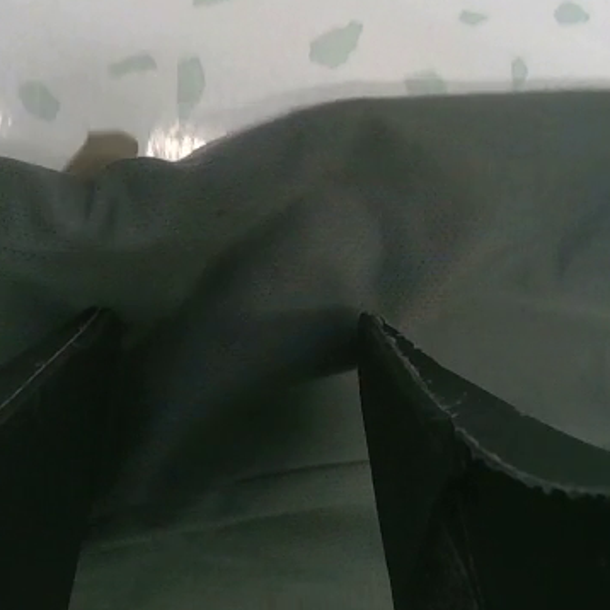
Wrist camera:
Q1. The grey cloth at (x=592, y=251), left or right of the fingertips, and how much, in cm?
A1. 9.4 centimetres to the right

Q2. what's the forward distance to the grey cloth at (x=592, y=251) from the fingertips along the gripper's axis
(Unit: cm)
A2. ~3.0 centimetres

